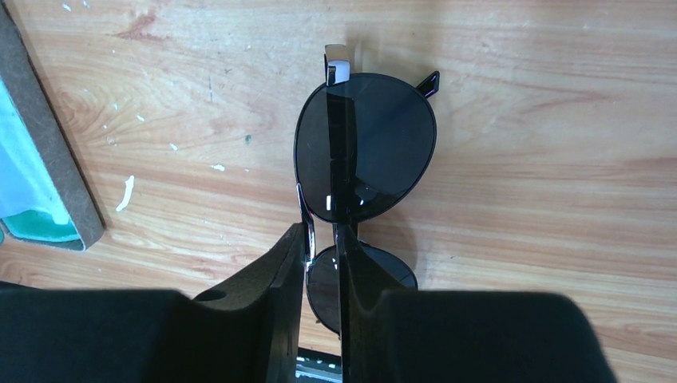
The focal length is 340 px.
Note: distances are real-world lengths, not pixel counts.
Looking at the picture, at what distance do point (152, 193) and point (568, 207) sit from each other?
0.21 metres

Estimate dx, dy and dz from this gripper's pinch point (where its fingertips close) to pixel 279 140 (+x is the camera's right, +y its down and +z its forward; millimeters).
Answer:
(-21, -43, 14)

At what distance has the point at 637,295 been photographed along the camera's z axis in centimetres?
16.2

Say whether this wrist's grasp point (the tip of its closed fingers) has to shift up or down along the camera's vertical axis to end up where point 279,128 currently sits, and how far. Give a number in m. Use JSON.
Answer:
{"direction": "up", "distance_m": 0.048}

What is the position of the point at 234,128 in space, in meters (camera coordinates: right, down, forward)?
(-0.049, -0.030, 0.165)

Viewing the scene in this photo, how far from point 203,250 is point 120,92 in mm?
101

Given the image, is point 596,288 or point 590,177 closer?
point 590,177

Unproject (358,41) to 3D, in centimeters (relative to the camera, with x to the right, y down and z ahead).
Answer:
(0.9, -5.8, 13.4)

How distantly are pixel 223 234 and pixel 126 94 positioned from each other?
0.09 meters

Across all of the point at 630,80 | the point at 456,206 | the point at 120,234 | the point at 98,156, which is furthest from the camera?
the point at 120,234

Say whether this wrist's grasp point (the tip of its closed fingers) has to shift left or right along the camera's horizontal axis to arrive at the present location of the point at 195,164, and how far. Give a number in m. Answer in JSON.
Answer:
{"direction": "left", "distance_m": 0.068}

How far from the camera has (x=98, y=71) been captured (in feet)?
0.54

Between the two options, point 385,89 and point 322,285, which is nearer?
point 385,89

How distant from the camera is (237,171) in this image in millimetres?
177

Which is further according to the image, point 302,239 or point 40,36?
point 40,36

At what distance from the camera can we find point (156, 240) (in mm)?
219

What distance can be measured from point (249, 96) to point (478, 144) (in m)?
0.10

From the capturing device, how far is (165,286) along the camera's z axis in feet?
0.79

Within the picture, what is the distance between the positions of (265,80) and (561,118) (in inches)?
4.76

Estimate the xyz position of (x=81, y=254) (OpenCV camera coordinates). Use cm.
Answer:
(-18.4, 4.7, 24.5)

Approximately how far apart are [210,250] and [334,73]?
144 mm

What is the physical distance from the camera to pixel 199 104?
6.41 inches

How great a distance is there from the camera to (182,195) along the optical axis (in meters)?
0.19

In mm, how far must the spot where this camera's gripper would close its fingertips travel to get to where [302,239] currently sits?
23

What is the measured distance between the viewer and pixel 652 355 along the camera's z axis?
0.581ft

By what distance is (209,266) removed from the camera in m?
0.22

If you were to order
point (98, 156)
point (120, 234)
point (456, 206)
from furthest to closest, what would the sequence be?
point (120, 234), point (98, 156), point (456, 206)
